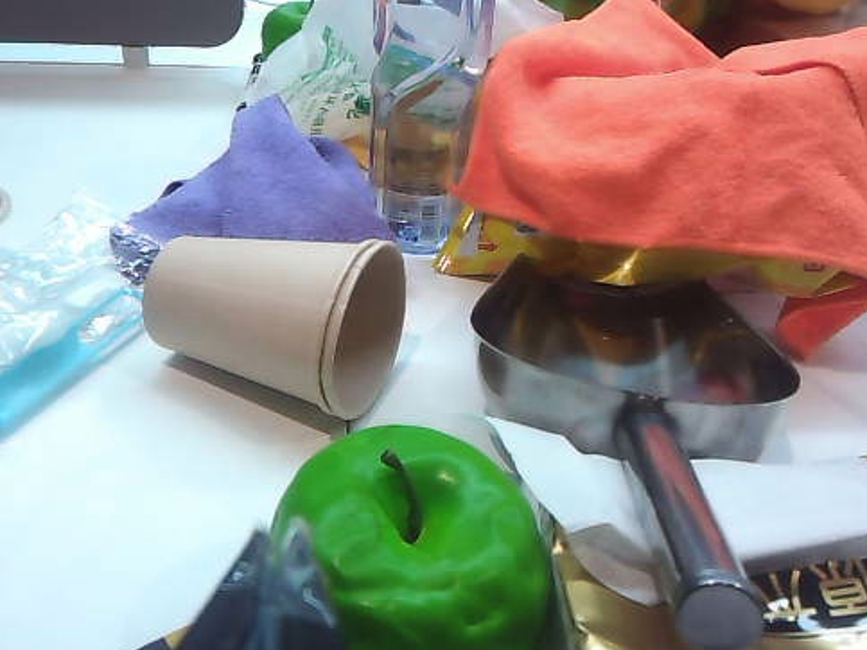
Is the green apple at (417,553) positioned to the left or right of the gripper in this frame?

Right.

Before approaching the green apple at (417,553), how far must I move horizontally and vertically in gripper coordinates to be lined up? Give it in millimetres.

Right by 23 mm; down by 67 mm.

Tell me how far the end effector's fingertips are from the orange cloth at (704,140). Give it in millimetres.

Around 302 mm.

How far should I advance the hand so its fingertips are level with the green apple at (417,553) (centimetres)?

Around 6.3 cm.

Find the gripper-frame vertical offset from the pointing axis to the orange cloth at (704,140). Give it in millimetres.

Down by 29 mm.

